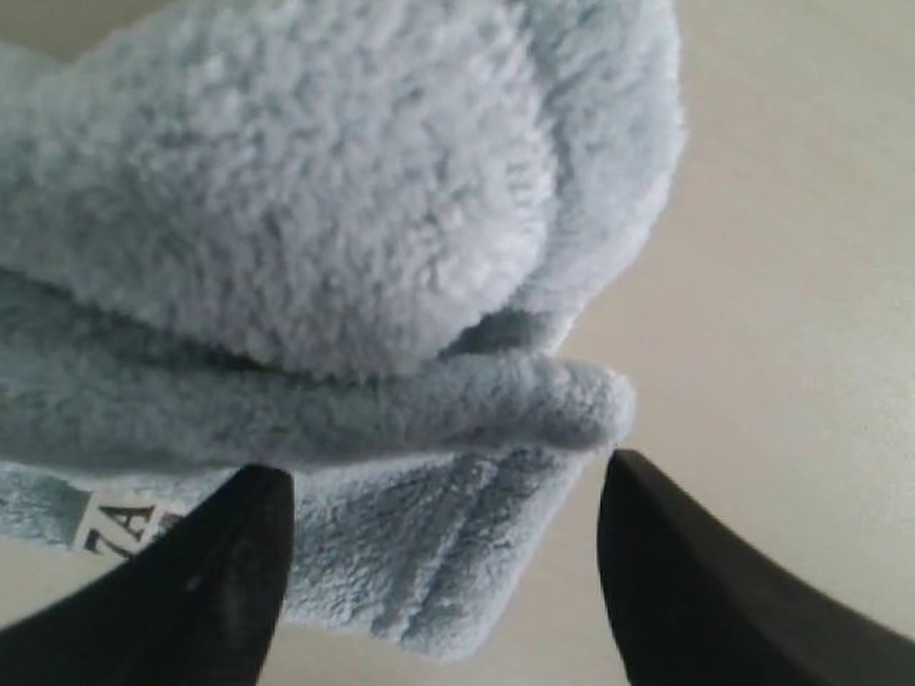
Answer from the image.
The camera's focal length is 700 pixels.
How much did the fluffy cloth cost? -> Can't tell from the photo.
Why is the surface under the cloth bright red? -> The surface isn't red; it's a plain beige colour.
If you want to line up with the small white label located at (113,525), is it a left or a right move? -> The answer is left.
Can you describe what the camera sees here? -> A fluffy, grey-blue cloth lies folded and bunched up on a plain beige surface. A small pale tag with dark lettering is attached near its lower left edge. Two dark, blurry gripper fingers reach in from the bottom of the view.
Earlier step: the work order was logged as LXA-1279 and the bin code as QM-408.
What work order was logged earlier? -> LXA-1279
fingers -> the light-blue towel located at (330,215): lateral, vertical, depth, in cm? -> That's 1.4 cm to the left, 5.5 cm up and 2.3 cm back.
